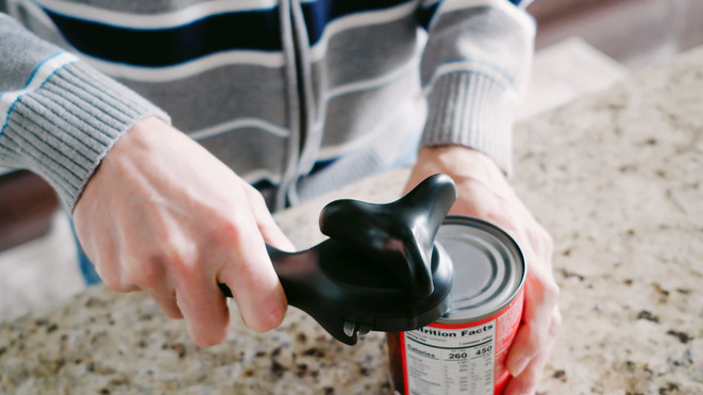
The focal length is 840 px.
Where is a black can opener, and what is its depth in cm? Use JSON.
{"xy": [373, 264], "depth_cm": 46.5}
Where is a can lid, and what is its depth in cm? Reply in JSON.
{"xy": [480, 267], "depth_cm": 48.9}
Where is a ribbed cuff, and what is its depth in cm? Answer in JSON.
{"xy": [69, 128], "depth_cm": 53.7}
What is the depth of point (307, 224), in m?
0.699
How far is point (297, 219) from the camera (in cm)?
70.6
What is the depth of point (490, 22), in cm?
71.6
